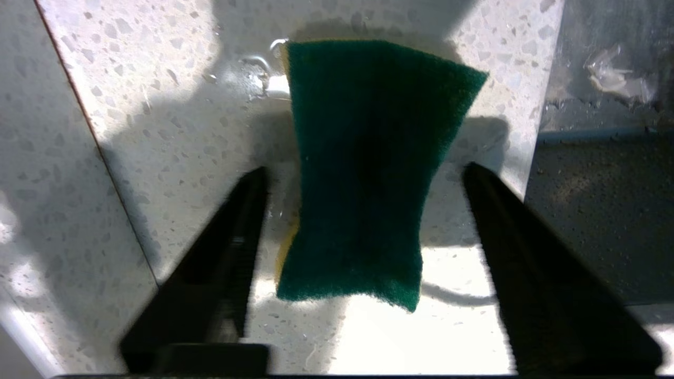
the green sponge @ (368, 168) distance from lens (centimeters)	11
the table @ (157, 105) distance from lens (centimeters)	12
the spot at (561, 96) depth estimate (centimeters)	31
the spot at (395, 318) z-depth (centimeters)	17
the spot at (96, 332) depth from viewpoint (centimeters)	12
